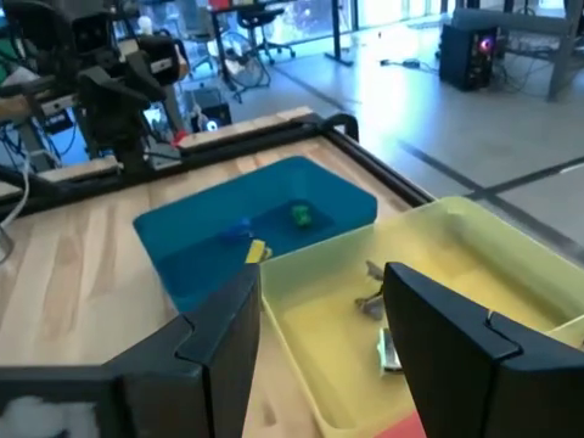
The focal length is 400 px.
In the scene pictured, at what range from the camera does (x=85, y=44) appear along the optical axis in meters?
0.428

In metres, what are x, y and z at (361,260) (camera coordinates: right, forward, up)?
(0.076, 0.429, -0.045)

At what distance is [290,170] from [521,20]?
3.281 m

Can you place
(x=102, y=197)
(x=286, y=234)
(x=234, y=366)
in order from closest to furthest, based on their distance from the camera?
1. (x=234, y=366)
2. (x=286, y=234)
3. (x=102, y=197)

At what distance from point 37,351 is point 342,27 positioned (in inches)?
199.14

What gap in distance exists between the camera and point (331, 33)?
476.6 centimetres

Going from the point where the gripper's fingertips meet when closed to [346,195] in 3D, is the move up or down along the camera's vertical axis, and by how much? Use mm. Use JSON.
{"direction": "up", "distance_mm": 49}

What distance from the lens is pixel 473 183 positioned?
217.5 cm

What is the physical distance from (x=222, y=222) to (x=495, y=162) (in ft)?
7.302

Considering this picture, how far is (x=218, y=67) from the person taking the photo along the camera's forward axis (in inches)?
162.05

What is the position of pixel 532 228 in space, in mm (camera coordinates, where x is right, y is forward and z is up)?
(1106, 1807, -42)

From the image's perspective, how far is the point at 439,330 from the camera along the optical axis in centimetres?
7.4

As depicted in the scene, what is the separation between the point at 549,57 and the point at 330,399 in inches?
138.20

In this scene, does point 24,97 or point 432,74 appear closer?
point 24,97

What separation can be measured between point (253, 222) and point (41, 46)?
12.94 inches

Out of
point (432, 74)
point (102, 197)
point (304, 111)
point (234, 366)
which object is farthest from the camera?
point (432, 74)

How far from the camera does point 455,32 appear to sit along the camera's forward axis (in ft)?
10.698

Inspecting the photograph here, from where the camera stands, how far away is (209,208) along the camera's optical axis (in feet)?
1.794

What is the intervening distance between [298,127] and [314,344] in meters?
0.543

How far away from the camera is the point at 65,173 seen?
79.4cm

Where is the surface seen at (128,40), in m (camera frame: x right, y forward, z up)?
(-0.188, 0.454, 0.205)

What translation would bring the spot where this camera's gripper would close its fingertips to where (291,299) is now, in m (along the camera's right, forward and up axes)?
(-0.012, 0.309, -0.067)

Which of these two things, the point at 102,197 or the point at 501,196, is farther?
the point at 501,196

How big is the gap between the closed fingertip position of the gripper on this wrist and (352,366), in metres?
0.279

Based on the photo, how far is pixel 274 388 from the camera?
352mm

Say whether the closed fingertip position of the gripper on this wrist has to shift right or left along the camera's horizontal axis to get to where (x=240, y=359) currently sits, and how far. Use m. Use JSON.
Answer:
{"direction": "left", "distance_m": 0.022}

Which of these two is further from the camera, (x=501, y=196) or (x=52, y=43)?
(x=501, y=196)
